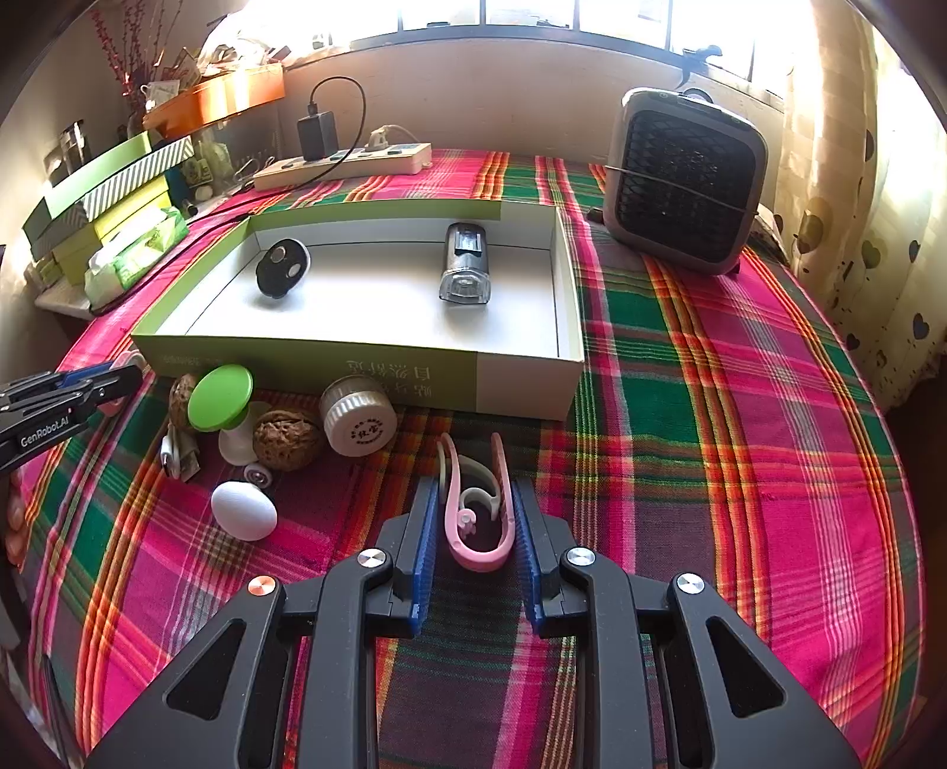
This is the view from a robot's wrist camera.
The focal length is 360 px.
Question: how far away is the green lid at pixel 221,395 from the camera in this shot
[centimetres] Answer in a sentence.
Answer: The estimated depth of the green lid at pixel 221,395 from the camera is 12.0 centimetres.

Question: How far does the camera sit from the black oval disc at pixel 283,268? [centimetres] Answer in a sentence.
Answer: Along the camera's viewing axis, the black oval disc at pixel 283,268 is 20.0 centimetres out.

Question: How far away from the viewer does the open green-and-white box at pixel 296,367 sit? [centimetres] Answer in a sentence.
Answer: Relative to the camera, the open green-and-white box at pixel 296,367 sits at a depth of 13.8 centimetres.

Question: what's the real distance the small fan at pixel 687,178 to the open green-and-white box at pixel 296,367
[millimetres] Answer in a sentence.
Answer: The estimated distance from the open green-and-white box at pixel 296,367 to the small fan at pixel 687,178 is 262 millimetres.

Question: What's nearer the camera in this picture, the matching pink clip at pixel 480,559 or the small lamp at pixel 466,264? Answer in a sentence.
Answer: The matching pink clip at pixel 480,559 and the small lamp at pixel 466,264 differ in depth, and the closer of them is the matching pink clip.

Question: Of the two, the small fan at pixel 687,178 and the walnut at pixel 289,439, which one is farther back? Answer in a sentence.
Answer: Between the small fan at pixel 687,178 and the walnut at pixel 289,439, the greater distance from the camera belongs to the small fan.

